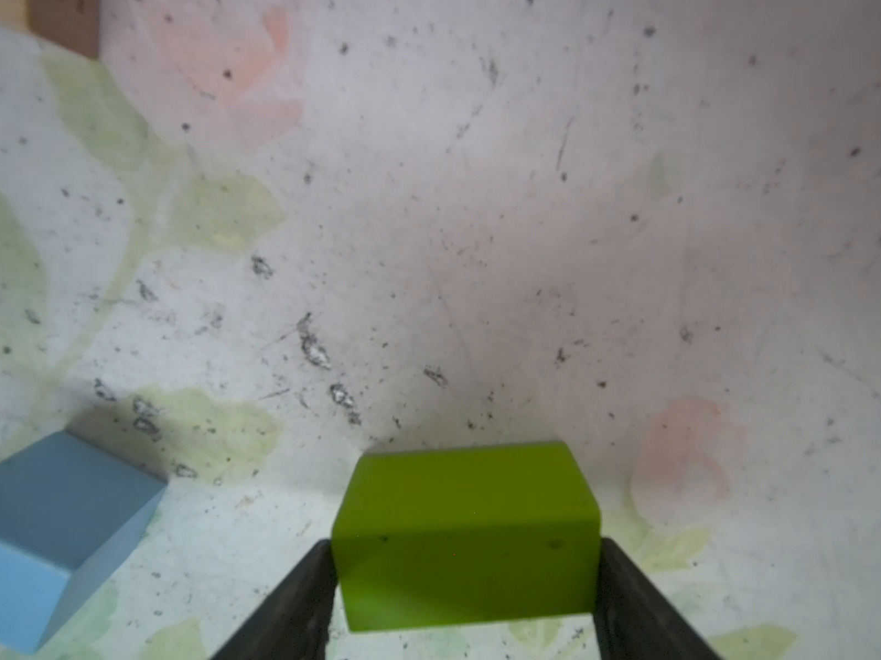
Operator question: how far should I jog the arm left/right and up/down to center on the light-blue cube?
95 millimetres left / 17 millimetres up.

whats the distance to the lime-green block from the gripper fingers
17 millimetres.

